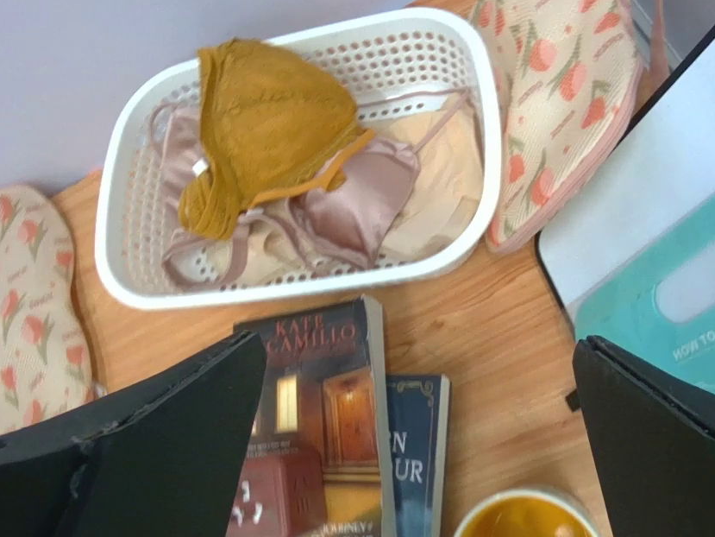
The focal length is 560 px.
Which of the image's two halves, right or left, should you print if you want the part of the white basket at (120,249) in the print?
=> left
Which half of the photo, left or right, would you crop off to keep the part of the white basket at (120,249)?
=> right
